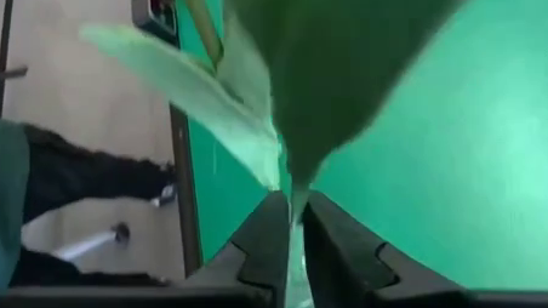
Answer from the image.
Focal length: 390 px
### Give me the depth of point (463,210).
29.6 cm

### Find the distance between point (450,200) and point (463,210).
1.1 cm

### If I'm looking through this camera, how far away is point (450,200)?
30.1 cm

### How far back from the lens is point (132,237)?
137.0 cm

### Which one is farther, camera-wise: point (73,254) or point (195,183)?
point (73,254)

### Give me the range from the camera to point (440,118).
32.1 cm

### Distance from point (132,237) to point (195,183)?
109.9 cm

